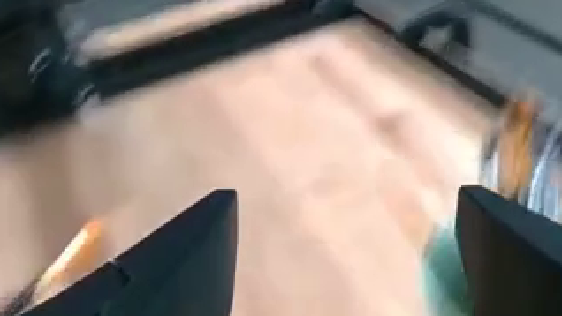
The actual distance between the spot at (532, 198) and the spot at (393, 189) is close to 7.5 in.
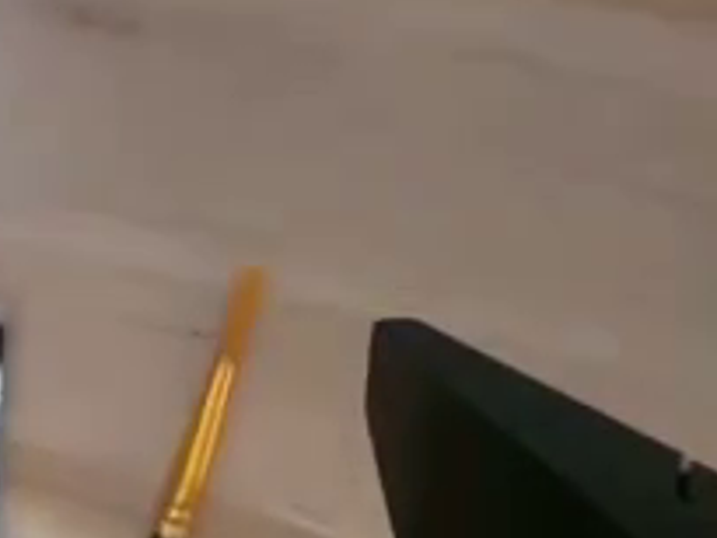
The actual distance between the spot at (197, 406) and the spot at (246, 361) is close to 0.4 in.
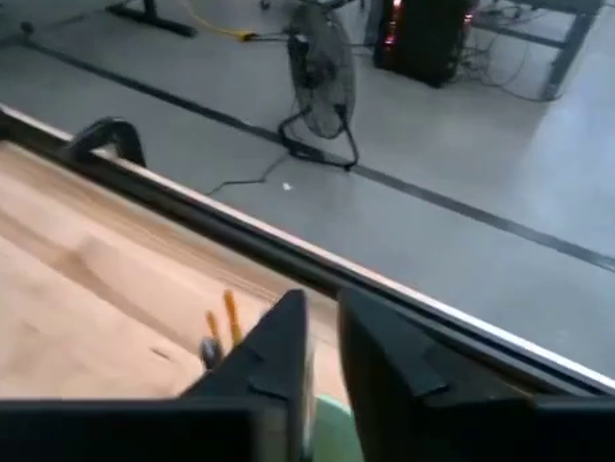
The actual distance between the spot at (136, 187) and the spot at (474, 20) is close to 103.2 in.
